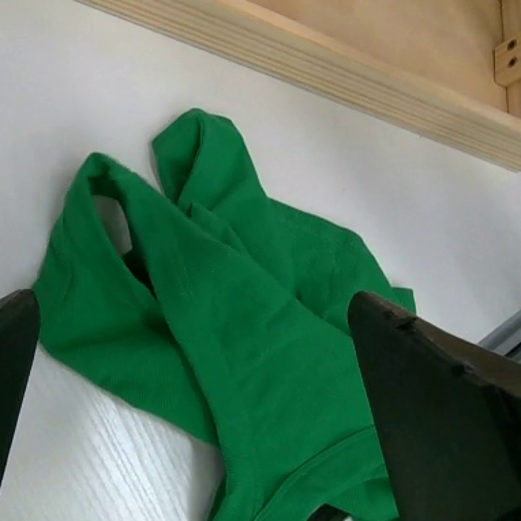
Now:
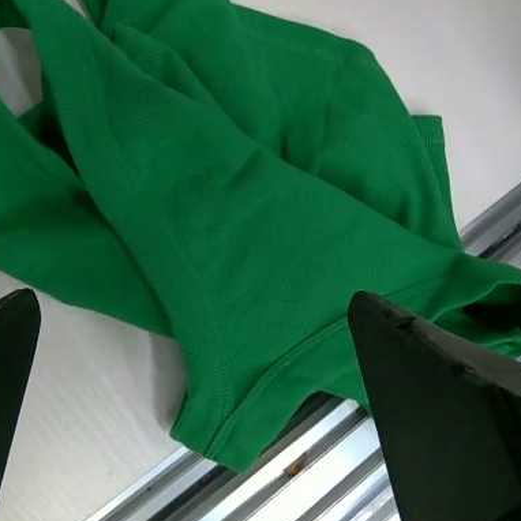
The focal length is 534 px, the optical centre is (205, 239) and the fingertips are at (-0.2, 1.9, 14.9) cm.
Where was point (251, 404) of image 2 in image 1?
[275, 505]
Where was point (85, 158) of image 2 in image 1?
[163, 291]
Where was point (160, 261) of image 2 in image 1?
[213, 376]
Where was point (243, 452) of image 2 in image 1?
out of view
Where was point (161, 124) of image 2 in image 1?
[221, 273]
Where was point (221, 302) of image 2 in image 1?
[255, 415]
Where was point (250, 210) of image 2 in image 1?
[280, 344]
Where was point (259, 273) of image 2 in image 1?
[284, 395]
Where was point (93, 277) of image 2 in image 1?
[157, 387]
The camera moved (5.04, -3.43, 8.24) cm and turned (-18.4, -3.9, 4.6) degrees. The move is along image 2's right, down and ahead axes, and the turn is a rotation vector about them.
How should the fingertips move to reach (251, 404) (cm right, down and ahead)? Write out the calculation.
Match in image 1: (275, 505)
Lens distortion: small
Corrected for the turn = (275, 505) rotated by (18.4, 3.9, -4.6) degrees = (317, 310)
Disparity in y = 310 - 404 = -94 px
Pixels from centre = 310 - 239 = 71 px
Depth = (focal length * move down - pixels from centre * move ahead) / disparity = (534 * (-3.43) - 71 * 8.24) / (-94) = (-1831.62 - 585.04) / (-94) = -2416.66 / (-94) = 25.7 cm
Right of the camera = (x - centre x) * depth / focal length = (251 - 205) * 25.7 / 534 = 2.2 cm
Down from the camera = (y - centre y) * depth / focal length = (404 - 239) * 25.7 / 534 = 7.9 cm
From the fingertips = (right, down, depth) - fingertips = (2.2, 7.9, 25.7) - (-0.2, 1.9, 14.9) = (2.4, 6.0, 10.8) cm
Between the fingers? no
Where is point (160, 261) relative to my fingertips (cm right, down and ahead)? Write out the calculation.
Match in image 1: (213, 376)
Lens distortion: small
Corrected for the turn = (213, 376) rotated by (18.4, 3.9, -4.6) degrees = (253, 199)
Disparity in x = 253 - 160 = 93 px
Pixels from centre = 253 - 205 = 48 px
Depth = (focal length * move right - pixels from centre * move ahead) / disparity = (534 * 5.04 - 48 * 8.24) / 93 = (2691.36 - 395.52) / 93 = 2295.84 / 93 = 24.7 cm
Right of the camera = (x - centre x) * depth / focal length = (160 - 205) * 24.7 / 534 = -2.1 cm
Down from the camera = (y - centre y) * depth / focal length = (261 - 239) * 24.7 / 534 = 1.0 cm
From the fingertips = (right, down, depth) - fingertips = (-2.1, 1.0, 24.7) - (-0.2, 1.9, 14.9) = (-1.9, -0.9, 9.8) cm
Between the fingers? no
